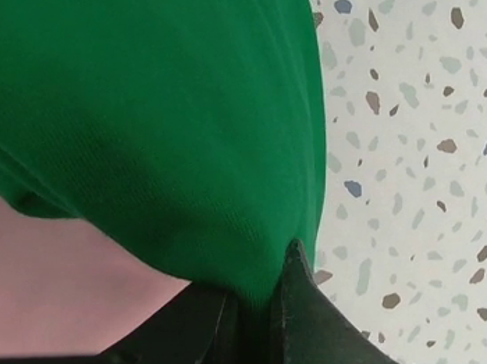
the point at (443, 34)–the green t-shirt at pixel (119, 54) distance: 40cm
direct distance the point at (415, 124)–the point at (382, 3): 11cm
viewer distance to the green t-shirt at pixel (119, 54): 12cm
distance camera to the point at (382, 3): 42cm
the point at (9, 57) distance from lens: 11cm
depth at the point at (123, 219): 12cm
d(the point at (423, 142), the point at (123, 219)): 38cm
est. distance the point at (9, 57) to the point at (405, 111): 38cm
